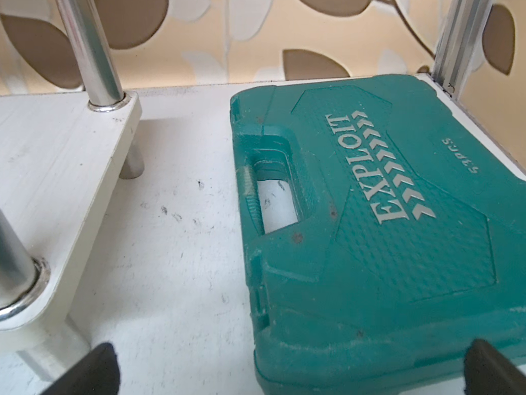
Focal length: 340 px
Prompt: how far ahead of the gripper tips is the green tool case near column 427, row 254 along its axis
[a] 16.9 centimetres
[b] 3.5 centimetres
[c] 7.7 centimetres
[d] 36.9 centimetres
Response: c

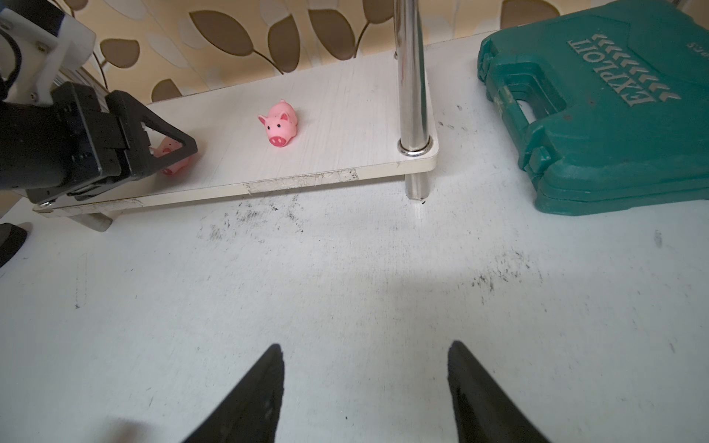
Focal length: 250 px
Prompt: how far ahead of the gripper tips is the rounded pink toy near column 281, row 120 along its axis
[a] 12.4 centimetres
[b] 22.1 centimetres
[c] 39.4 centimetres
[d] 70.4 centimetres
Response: b

